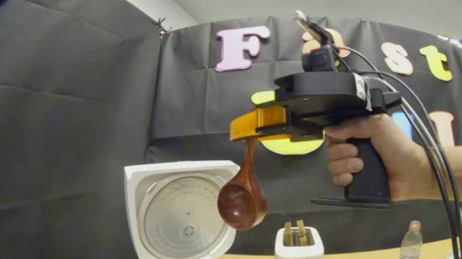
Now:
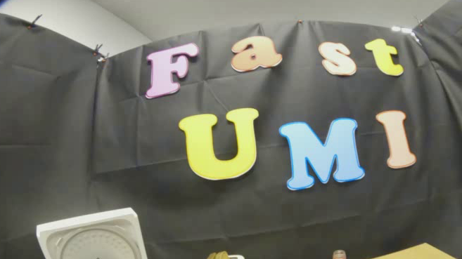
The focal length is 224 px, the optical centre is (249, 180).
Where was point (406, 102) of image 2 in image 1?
[454, 105]
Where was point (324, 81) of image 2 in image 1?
[386, 77]
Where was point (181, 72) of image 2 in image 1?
[252, 51]
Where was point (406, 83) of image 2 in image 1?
[455, 88]
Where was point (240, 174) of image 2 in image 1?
[309, 151]
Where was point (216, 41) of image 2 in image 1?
[286, 28]
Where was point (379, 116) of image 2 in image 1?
[431, 114]
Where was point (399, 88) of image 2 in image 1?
[448, 92]
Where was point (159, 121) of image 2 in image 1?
[229, 93]
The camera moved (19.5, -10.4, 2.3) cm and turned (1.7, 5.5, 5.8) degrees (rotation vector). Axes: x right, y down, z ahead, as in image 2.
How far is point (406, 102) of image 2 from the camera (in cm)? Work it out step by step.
Same point in image 1: (454, 105)
Lens distortion: too large to triangulate
Estimated depth ≈ 89.1 cm
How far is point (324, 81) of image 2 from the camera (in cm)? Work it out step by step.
Same point in image 1: (386, 77)
Lens distortion: too large to triangulate
Estimated depth ≈ 93.3 cm
